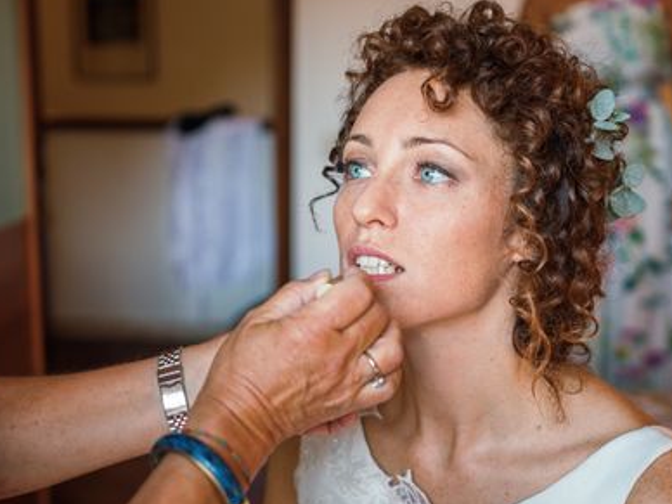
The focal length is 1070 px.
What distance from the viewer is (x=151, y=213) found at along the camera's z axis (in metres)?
5.77

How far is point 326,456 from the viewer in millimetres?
1608

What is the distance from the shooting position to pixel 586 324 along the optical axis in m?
1.50

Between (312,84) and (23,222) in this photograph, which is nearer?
(23,222)

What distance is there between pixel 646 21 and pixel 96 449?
2700 mm

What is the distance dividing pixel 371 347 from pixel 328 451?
1.36 ft

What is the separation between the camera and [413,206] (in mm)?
1403

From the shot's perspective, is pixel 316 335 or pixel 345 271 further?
pixel 345 271

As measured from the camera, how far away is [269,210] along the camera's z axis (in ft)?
18.0

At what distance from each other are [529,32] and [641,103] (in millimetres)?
2168

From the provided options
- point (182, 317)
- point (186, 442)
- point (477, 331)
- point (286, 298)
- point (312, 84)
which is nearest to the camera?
point (186, 442)

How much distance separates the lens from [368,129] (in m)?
1.46

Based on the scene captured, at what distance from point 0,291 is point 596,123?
7.02 ft

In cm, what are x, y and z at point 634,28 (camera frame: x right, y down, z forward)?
(98, -73, 349)

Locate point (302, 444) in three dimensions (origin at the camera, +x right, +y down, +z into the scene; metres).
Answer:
(-0.05, 0.29, 1.64)

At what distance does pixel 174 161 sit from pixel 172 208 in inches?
9.3

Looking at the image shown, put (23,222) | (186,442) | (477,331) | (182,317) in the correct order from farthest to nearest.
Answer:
(182,317), (23,222), (477,331), (186,442)

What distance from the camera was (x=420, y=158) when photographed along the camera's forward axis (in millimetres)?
1416

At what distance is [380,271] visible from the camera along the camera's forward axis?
1.41 metres

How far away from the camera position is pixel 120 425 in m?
1.38

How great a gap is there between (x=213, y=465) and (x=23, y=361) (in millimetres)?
2428

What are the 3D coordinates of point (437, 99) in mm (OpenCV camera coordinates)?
(135, -203, 1424)

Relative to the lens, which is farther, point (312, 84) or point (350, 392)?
point (312, 84)
